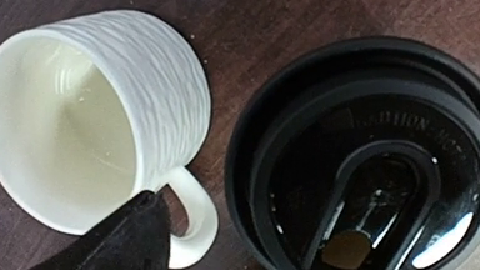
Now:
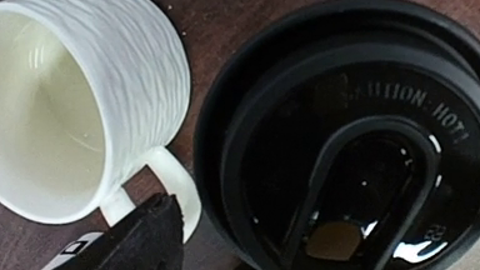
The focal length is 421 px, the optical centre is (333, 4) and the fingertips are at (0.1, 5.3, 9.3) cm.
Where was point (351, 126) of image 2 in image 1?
[364, 149]
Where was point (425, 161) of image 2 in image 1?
[428, 180]
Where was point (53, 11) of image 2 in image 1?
[89, 39]
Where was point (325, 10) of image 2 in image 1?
[343, 49]
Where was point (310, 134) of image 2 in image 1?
[328, 156]
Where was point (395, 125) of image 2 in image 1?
[402, 148]
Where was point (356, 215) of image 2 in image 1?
[366, 227]
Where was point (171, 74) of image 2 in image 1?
[195, 99]
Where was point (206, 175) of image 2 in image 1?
[236, 193]
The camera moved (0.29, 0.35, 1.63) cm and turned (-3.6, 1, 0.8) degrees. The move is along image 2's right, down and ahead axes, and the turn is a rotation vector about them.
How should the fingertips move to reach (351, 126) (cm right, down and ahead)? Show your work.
Match in image 1: (364, 149)
Lens distortion: small
With the camera's turn undone = (364, 149) rotated by (3.6, -1, -0.8) degrees = (358, 119)
Shift in x = 358 - 351 = 7 px, too small to triangulate
Depth ~ 9.1 cm
Right of the camera = (x - centre x) * depth / focal length = (351 - 333) * 9.1 / 421 = 0.4 cm
Down from the camera = (y - centre y) * depth / focal length = (126 - 4) * 9.1 / 421 = 2.6 cm
Offset = (right, down, depth) - fingertips = (0.4, 2.6, 9.1) - (0.1, 5.3, 9.3) = (0.3, -2.7, -0.2) cm
Between the fingers? no
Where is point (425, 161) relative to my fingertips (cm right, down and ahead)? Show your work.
Match in image 1: (428, 180)
Lens distortion: too large to triangulate
Depth ~ 9.2 cm
Right of the camera ~ 2.2 cm
Down from the camera ~ 3.7 cm
Offset = (right, down, depth) - fingertips = (2.2, 3.7, 9.2) - (0.1, 5.3, 9.3) = (2.1, -1.6, -0.1) cm
Between the fingers? maybe
